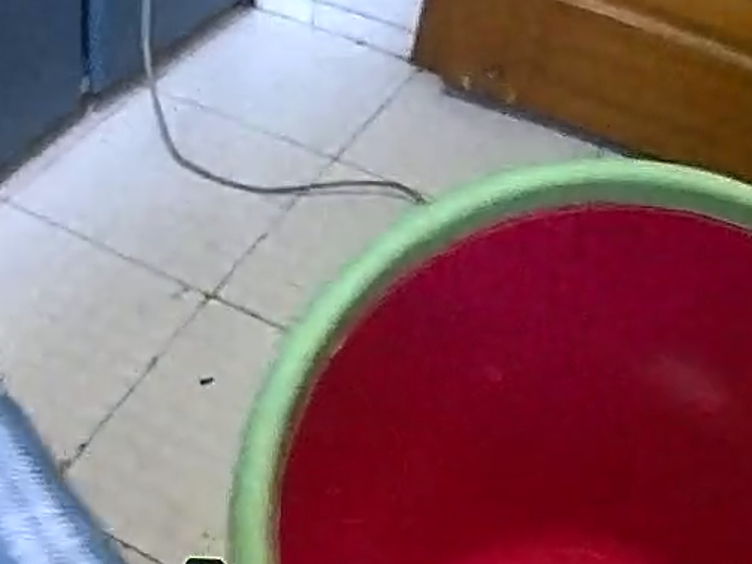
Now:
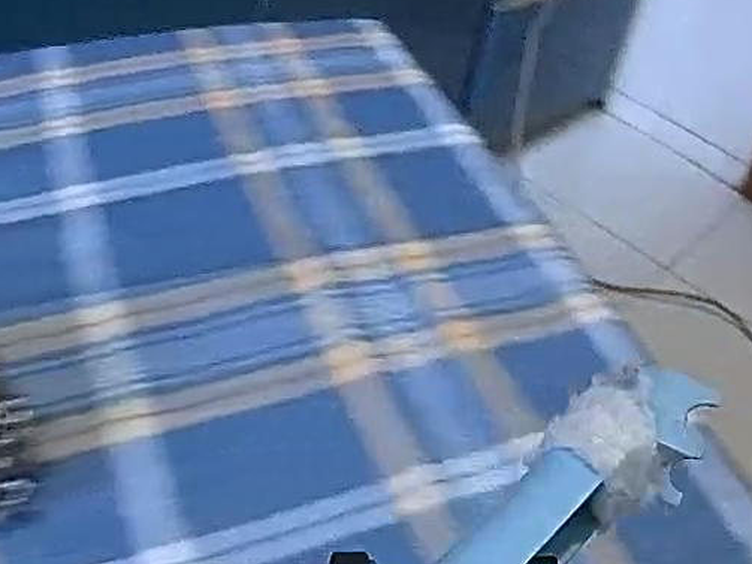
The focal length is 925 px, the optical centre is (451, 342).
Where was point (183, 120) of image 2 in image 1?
out of view
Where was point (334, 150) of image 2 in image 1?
out of view
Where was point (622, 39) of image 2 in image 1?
out of view
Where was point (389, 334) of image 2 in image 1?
out of view
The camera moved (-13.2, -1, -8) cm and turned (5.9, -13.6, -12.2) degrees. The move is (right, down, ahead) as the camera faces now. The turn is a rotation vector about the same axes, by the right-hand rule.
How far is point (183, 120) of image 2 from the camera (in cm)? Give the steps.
Match in image 1: out of view, so can't triangulate
Depth: about 34.9 cm
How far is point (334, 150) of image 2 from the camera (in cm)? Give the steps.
Match in image 1: out of view, so can't triangulate
Depth: about 34.9 cm
